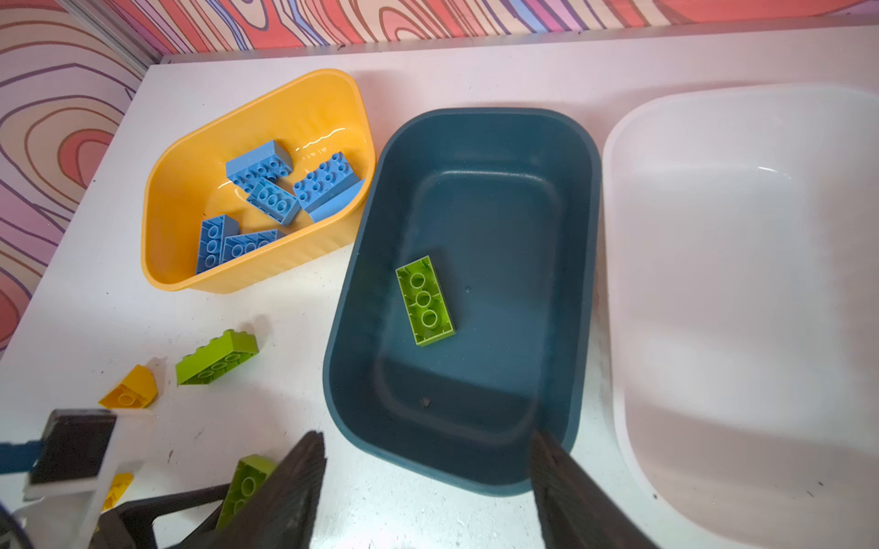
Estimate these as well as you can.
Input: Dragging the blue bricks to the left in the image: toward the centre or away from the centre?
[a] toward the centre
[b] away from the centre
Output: [b] away from the centre
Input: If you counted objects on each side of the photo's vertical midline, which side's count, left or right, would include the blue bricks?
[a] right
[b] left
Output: [b] left
